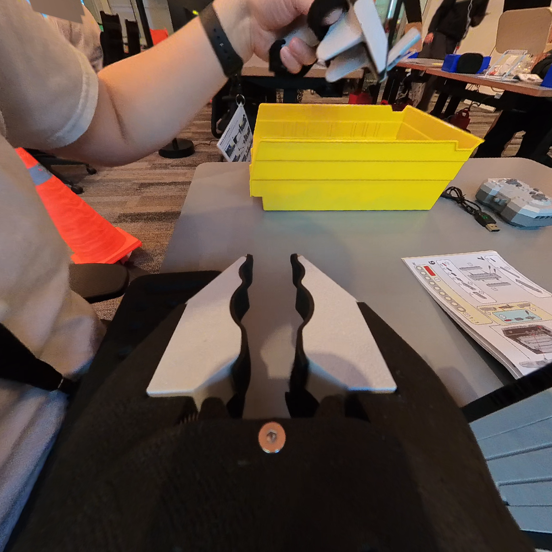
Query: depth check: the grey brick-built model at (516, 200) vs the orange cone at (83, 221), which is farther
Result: The orange cone.
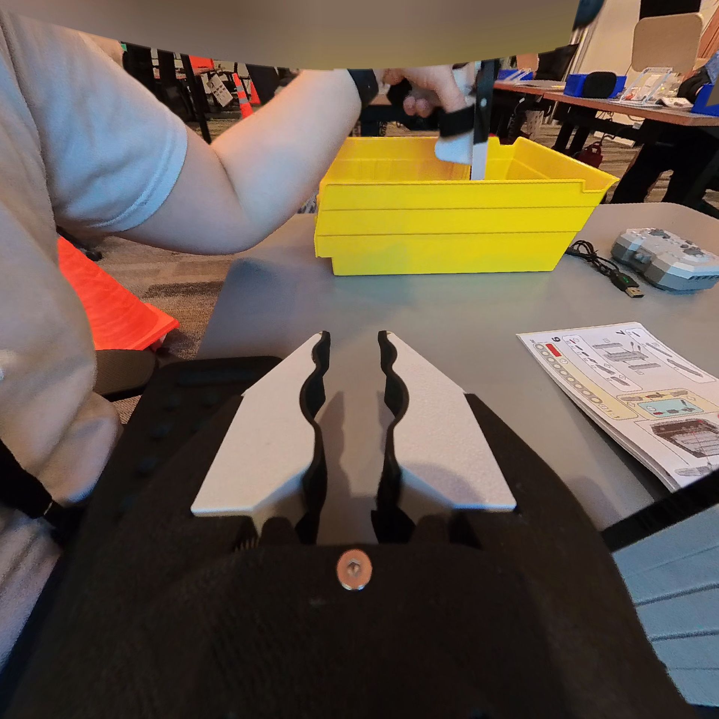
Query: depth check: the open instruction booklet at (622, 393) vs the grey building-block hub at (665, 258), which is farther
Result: The grey building-block hub.
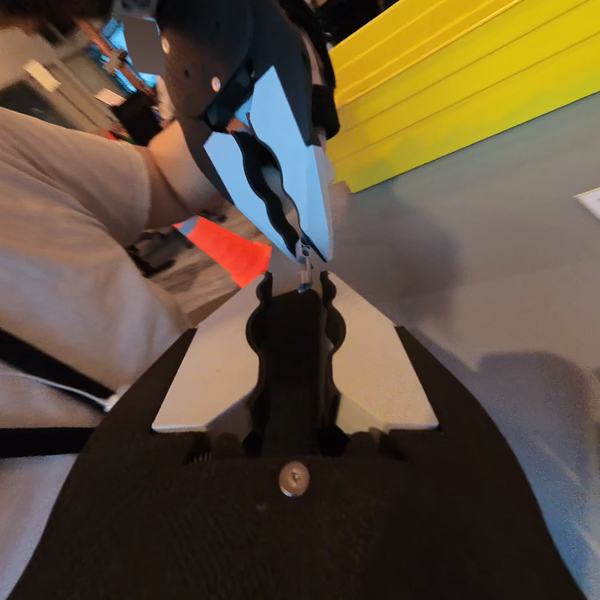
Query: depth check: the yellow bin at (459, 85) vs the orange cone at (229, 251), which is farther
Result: The orange cone.
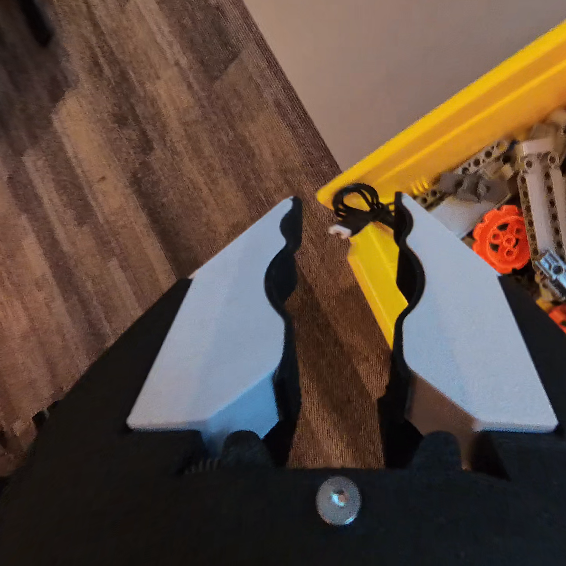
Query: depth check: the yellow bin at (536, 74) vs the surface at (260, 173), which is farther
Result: The surface at (260, 173).
